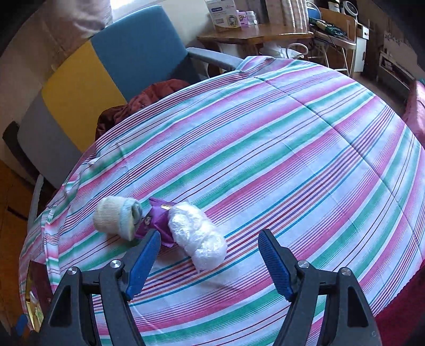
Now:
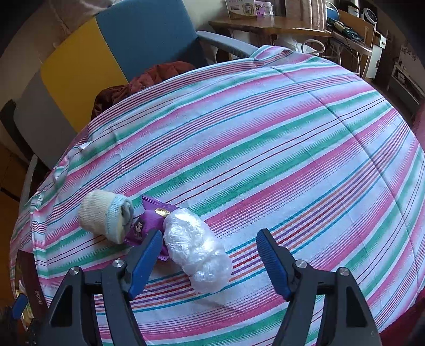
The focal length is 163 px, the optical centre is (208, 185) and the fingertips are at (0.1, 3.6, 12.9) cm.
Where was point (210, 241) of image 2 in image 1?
[207, 224]
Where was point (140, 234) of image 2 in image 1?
[149, 227]
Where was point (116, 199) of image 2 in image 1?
[127, 201]
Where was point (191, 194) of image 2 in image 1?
[191, 192]
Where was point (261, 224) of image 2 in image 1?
[251, 210]
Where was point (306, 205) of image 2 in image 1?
[289, 191]
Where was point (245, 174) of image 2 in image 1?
[234, 171]
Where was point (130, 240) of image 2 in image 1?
[140, 234]
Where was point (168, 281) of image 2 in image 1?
[174, 268]
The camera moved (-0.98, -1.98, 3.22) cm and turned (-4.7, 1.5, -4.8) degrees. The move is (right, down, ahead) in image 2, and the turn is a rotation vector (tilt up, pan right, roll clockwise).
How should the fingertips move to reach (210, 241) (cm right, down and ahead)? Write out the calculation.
In image 1: (207, 224)
Lens distortion: small
With the camera's turn undone = (207, 224) rotated by (4.7, -1.5, 4.8) degrees = (200, 210)
Disparity in y = 210 - 241 = -31 px
Pixels from centre = 210 - 185 = 25 px
Depth = (focal length * move down - pixels from centre * move ahead) / disparity = (163 * (-1.98) - 25 * 3.22) / (-31) = (-322.74 - 80.5) / (-31) = -403.24 / (-31) = 13.0 cm
Right of the camera = (x - centre x) * depth / focal length = (210 - 208) * 13.0 / 163 = 0.2 cm
Down from the camera = (y - centre y) * depth / focal length = (241 - 185) * 13.0 / 163 = 4.5 cm
From the fingertips = (right, down, depth) - fingertips = (0.2, 4.5, 13.0) - (0.1, 3.6, 12.9) = (0.1, 0.9, 0.1) cm
Between the fingers? yes
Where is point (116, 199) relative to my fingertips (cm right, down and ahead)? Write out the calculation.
In image 1: (127, 201)
Lens distortion: too large to triangulate
Depth by eye: about 15.9 cm
Right of the camera: about -10.2 cm
Down from the camera: about 1.5 cm
From the fingertips = (right, down, depth) - fingertips = (-10.2, 1.5, 15.9) - (0.1, 3.6, 12.9) = (-10.3, -2.1, 3.0) cm
Between the fingers? no
